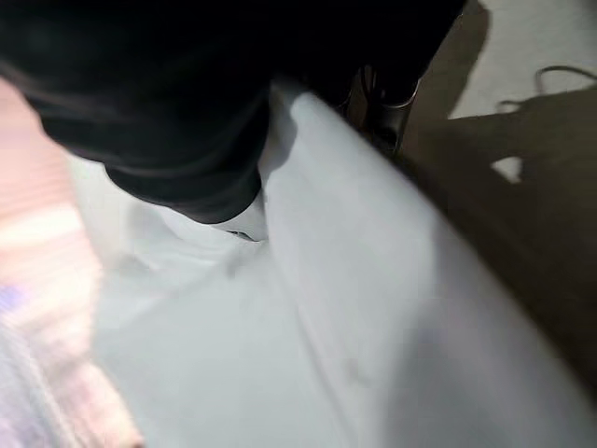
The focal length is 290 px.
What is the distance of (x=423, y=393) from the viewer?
3.39 inches

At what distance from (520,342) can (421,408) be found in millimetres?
33

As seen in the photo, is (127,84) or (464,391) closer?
(127,84)

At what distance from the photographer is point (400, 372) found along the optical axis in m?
0.090

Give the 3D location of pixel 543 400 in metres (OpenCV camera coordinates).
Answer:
(0.063, 0.040, 0.071)

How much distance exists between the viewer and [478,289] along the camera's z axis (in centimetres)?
8.5

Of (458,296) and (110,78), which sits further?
(458,296)

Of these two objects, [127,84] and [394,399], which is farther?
[394,399]

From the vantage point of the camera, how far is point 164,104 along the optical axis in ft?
0.206

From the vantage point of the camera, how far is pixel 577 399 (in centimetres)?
7.2

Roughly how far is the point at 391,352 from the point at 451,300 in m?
0.024

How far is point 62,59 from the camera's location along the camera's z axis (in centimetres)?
4.9

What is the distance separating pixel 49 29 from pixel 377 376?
0.112 meters

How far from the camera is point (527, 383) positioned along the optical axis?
2.90 inches

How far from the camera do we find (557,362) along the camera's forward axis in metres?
0.077

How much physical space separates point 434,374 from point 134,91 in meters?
0.103

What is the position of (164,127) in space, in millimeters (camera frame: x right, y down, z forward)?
(-27, -25, 67)

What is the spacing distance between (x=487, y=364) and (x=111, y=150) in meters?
0.110

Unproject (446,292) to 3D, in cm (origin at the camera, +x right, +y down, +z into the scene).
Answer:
(4.6, 1.5, 8.4)

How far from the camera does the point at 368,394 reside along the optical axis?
0.312ft
